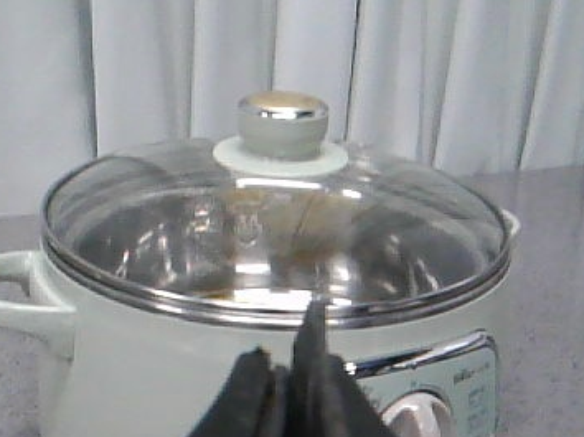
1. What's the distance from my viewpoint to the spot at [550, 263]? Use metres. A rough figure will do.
0.75 metres
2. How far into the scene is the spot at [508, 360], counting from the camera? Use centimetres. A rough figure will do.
57 centimetres
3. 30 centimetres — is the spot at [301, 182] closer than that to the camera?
no
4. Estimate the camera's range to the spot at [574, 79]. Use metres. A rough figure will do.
1.04 metres
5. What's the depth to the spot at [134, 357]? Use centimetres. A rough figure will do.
33 centimetres
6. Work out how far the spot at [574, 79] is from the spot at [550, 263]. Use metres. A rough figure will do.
0.38 metres
